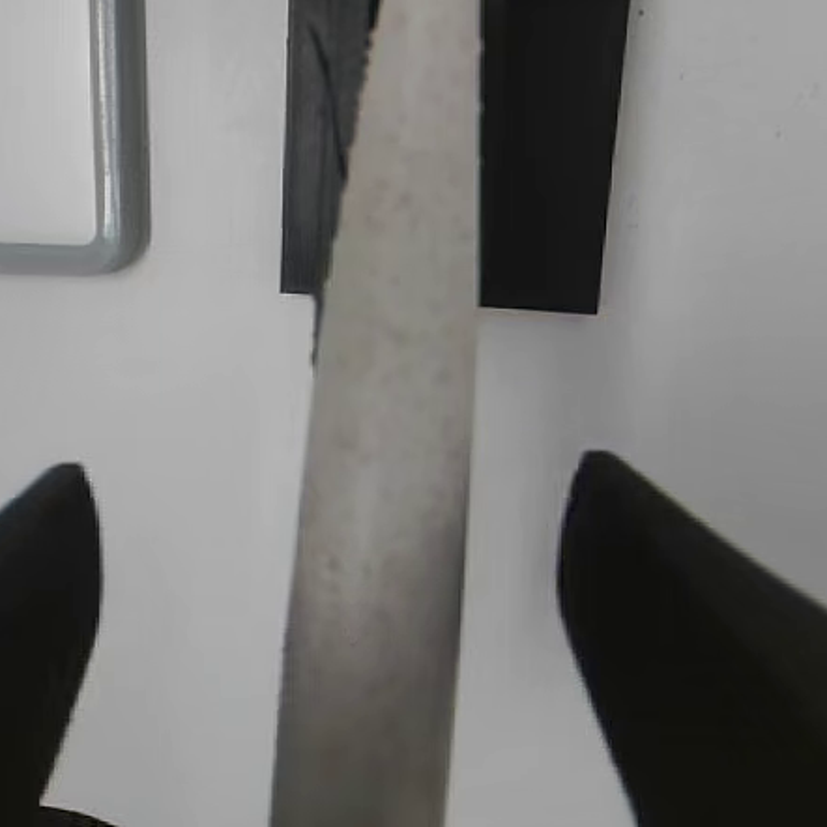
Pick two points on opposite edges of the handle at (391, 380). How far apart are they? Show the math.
Actual size ≈ 1.6 cm
Edges: (316, 374), (474, 387)
Size in pixels = √((474 − 316)² + (387 − 374)²) = 159 px
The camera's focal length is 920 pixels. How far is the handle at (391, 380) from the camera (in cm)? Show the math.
Distance = focal length × actual size ÷ size in pixels = 920 × 1.6 ÷ 159 = 9.3 cm
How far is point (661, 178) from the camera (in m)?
0.213
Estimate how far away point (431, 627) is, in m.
0.091
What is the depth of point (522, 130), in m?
0.213
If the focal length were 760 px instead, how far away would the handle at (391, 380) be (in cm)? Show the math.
Distance = focal length × actual size ÷ size in pixels = 760 × 1.6 ÷ 159 = 7.6 cm
